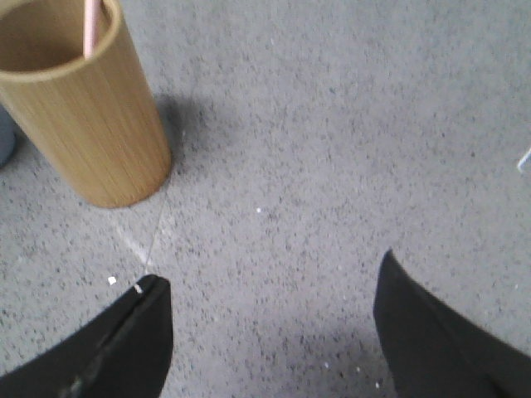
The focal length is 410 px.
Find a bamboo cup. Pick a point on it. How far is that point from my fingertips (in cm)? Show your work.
Where the fingertips would meet: at (273, 301), depth ≈ 11.7 cm
Bamboo cup: at (87, 112), depth ≈ 22.3 cm
Forward = object depth - fingertip depth = 22.3 - 11.7 = 10.6 cm
Right of the fingertips ≈ -9.8 cm
Down from the fingertips ≈ -7.4 cm
Total distance = √(forward² + right² + down²) = √(10.6² + (-9.8)² + (-7.4)²) = 16.2 cm
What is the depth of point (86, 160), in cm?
25.4
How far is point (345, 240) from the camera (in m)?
0.29
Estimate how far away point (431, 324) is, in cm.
8.2
